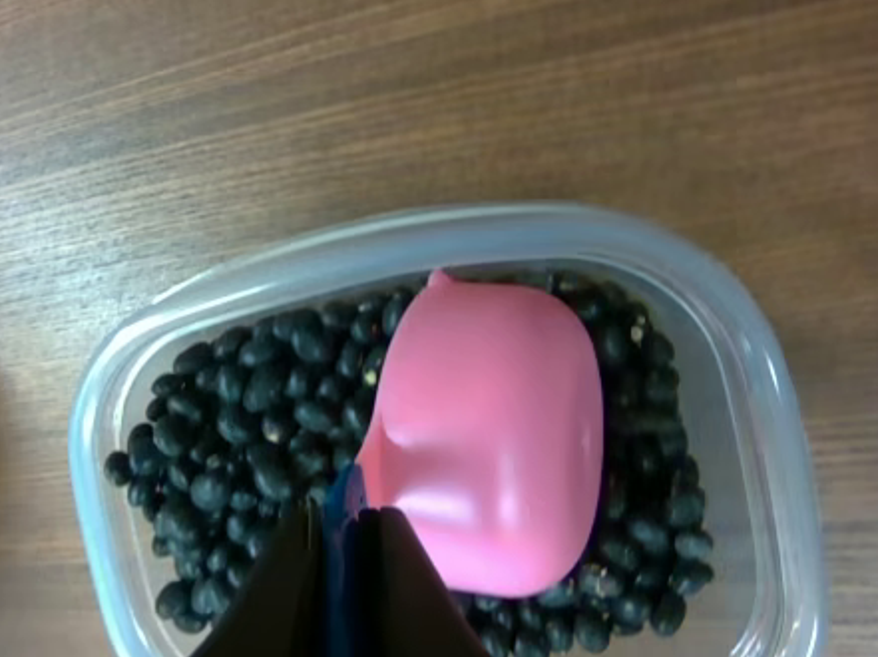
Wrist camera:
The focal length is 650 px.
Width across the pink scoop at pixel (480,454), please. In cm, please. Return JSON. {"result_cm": 4.9}
